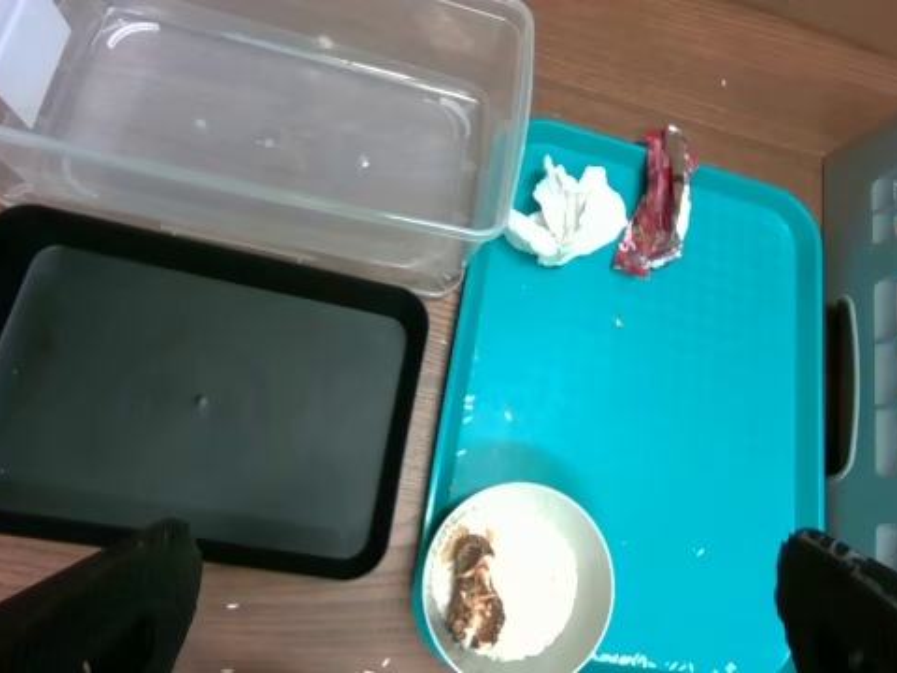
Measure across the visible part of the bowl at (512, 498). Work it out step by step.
Physical span ≈ 12.3 cm
Opposite edges: (423, 577), (612, 577)
Apparent span = 612 − 423 = 189 px
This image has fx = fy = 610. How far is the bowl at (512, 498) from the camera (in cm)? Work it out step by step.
Depth = focal length × physical span / apparent span = 610 × 12.3 / 189 = 39.7 cm
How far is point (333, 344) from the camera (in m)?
0.422
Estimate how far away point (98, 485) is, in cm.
36.6
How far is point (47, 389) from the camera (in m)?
0.373
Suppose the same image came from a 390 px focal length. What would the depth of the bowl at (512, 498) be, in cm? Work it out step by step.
Depth = focal length × physical span / apparent span = 390 × 12.3 / 189 = 25.4 cm
